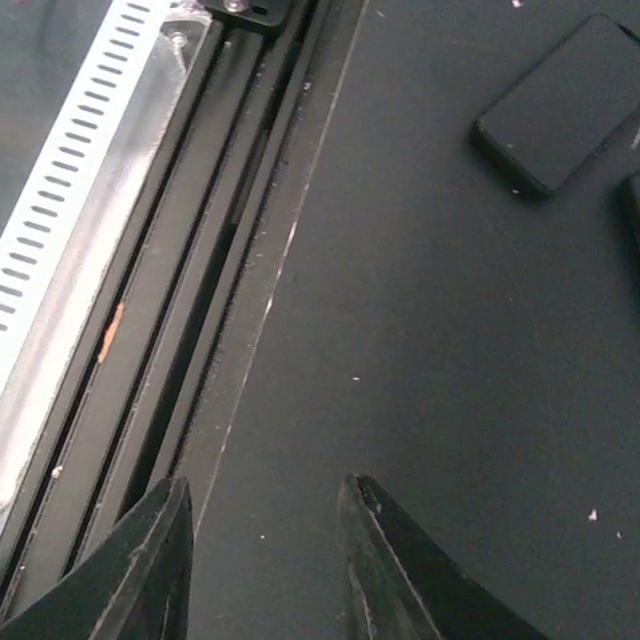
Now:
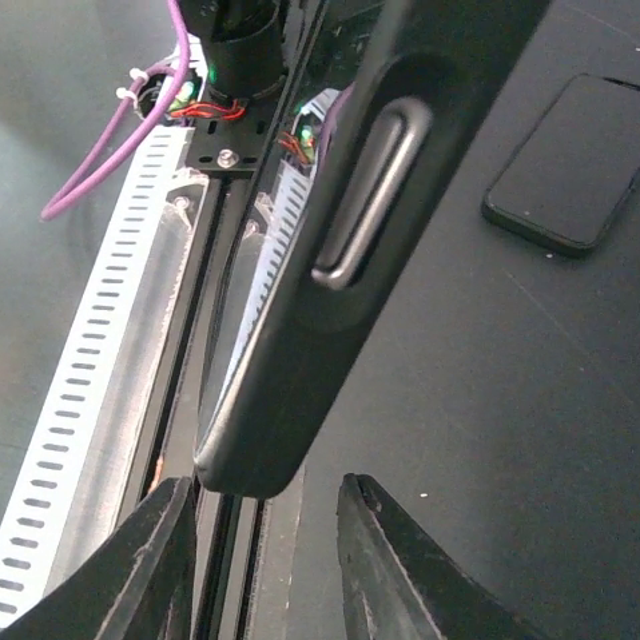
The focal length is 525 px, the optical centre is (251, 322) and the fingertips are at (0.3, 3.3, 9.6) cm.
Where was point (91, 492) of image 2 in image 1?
[49, 324]
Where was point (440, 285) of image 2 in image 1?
[414, 195]
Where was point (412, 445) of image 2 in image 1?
[354, 334]
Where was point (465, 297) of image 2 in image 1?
[433, 211]
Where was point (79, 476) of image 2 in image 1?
[38, 306]
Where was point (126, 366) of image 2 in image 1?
[97, 206]
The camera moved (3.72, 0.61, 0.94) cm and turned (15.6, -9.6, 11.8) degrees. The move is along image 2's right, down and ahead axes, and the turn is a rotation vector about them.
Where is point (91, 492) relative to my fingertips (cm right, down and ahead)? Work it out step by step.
Match in image 1: (49, 324)
Lens distortion: small
Without the rotation = (49, 324) rotated by (-15.6, 9.6, -11.8) degrees = (157, 499)
Shift in x = 157 - 91 = 66 px
Pixels from centre = 157 - 251 = -94 px
Depth = (focal length * move right - pixels from centre * move ahead) / shift = (525 * 3.72 - (-94) * 0.94) / 66 = (1953 - (-88.36)) / 66 = 2041.36 / 66 = 30.9 cm
Right of the camera = (x - centre x) * depth / focal length = (91 - 251) * 30.9 / 525 = -9.4 cm
Down from the camera = (y - centre y) * depth / focal length = (492 - 322) * 30.9 / 525 = 10.0 cm
From the fingertips = (right, down, depth) - fingertips = (-9.4, 10.0, 30.9) - (0.3, 3.3, 9.6) = (-9.7, 6.7, 21.3) cm
Between the fingers? no
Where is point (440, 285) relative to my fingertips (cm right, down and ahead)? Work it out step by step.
Match in image 1: (414, 195)
Lens distortion: small
Without the rotation = (414, 195) rotated by (-15.6, 9.6, -11.8) degrees = (492, 296)
Shift in x = 492 - 440 = 52 px
Pixels from centre = 492 - 251 = 241 px
Depth = (focal length * move right - pixels from centre * move ahead) / shift = (525 * 3.72 - 241 * 0.94) / 52 = (1953 - 226.54) / 52 = 1726.46 / 52 = 33.2 cm
Right of the camera = (x - centre x) * depth / focal length = (440 - 251) * 33.2 / 525 = 12.0 cm
Down from the camera = (y - centre y) * depth / focal length = (285 - 322) * 33.2 / 525 = -2.3 cm
From the fingertips = (right, down, depth) - fingertips = (12.0, -2.3, 33.2) - (0.3, 3.3, 9.6) = (11.7, -5.6, 23.6) cm
Between the fingers? no
